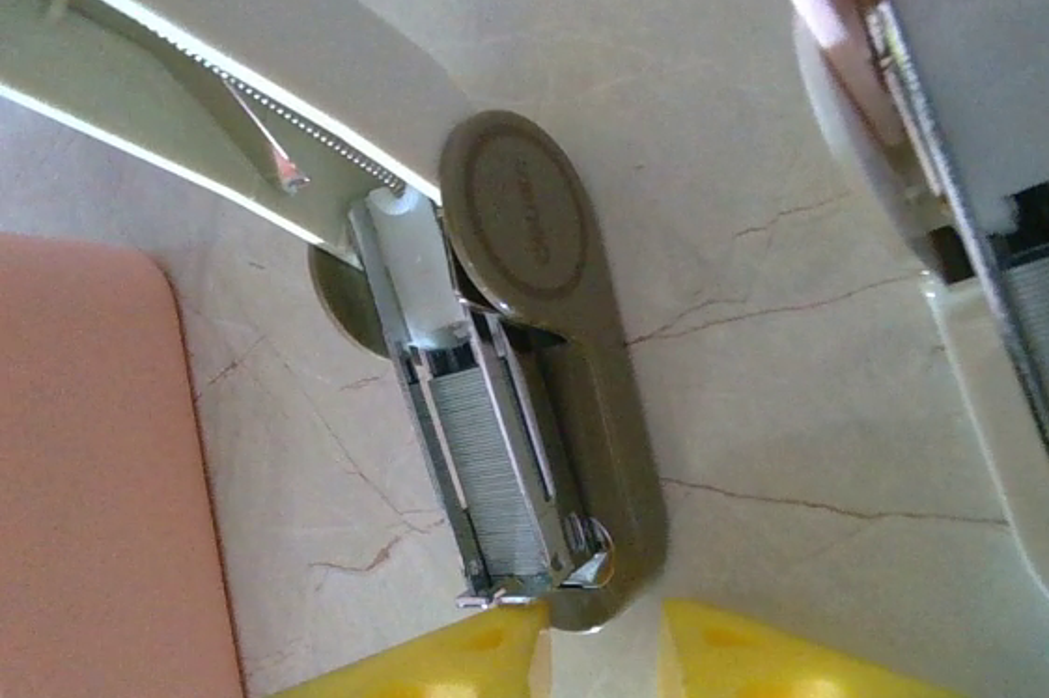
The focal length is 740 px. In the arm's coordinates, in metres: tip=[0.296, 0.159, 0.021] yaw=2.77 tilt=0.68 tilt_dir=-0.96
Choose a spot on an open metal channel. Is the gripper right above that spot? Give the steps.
Open metal channel: pixel (489, 452)
Going straight down, the gripper lands at: (600, 637)
Offset right in the picture: about -0.011 m
Offset up in the picture: about 0.025 m
Picture right, in the arm's axes = (cos(yaw), sin(yaw)) = (cos(2.77), sin(2.77)) = (-0.932, 0.363)
Picture up, in the arm's axes = (-sin(yaw), cos(yaw)) = (-0.363, -0.932)
Move = offset right * picture right + offset up * picture up = -0.011 * (-0.932, 0.363) + 0.025 * (-0.363, -0.932) = (0.001, -0.027) m
Goal = tip + move = (0.296, 0.159) + (0.001, -0.027) = (0.297, 0.132) m
Distance to move = sqrt(0.001^2 + (-0.027)^2) = 0.027 m
Lined up (within 0.02 m)? 0.027 >= 0.02, so no
